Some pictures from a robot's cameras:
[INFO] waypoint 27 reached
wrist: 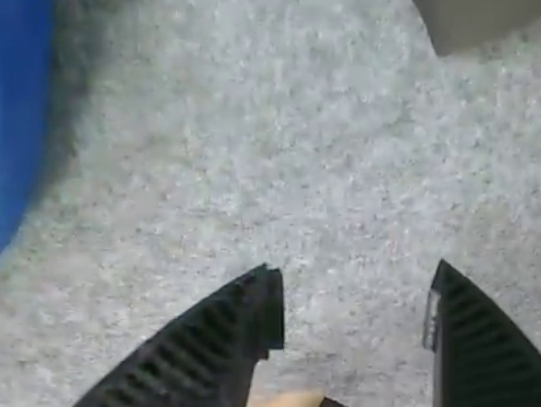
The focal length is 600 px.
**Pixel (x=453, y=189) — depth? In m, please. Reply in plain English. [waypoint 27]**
In camera coordinates, pixel (x=453, y=189) has a depth of 0.187 metres.

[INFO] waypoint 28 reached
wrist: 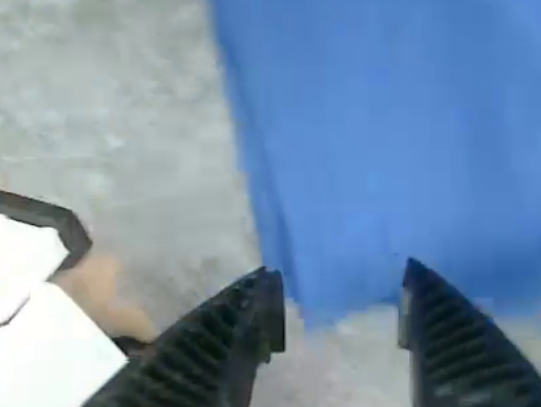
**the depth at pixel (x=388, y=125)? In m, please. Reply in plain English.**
Pixel (x=388, y=125) is at a depth of 0.155 metres.

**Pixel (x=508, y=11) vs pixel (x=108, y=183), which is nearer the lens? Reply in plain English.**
Comparing how far pixel (x=508, y=11) and pixel (x=108, y=183) are from the camera, the nearer is pixel (x=508, y=11).

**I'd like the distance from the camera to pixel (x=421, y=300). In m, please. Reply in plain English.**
The camera is separated from pixel (x=421, y=300) by 0.118 metres.

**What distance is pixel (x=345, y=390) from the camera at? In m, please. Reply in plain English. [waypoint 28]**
In camera coordinates, pixel (x=345, y=390) has a depth of 0.203 metres.

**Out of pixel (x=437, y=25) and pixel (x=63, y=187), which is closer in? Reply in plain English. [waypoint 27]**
The nearer to the camera, of pixel (x=437, y=25) and pixel (x=63, y=187), is pixel (x=437, y=25).

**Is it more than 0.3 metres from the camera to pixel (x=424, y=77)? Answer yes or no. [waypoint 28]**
no

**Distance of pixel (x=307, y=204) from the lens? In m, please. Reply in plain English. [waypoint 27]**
In camera coordinates, pixel (x=307, y=204) has a depth of 0.197 metres.

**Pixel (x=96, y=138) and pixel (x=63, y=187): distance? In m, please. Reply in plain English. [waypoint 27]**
Measured point to point, pixel (x=96, y=138) and pixel (x=63, y=187) are 0.024 metres apart.

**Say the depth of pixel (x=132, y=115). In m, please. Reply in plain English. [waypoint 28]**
The depth of pixel (x=132, y=115) is 0.166 metres.

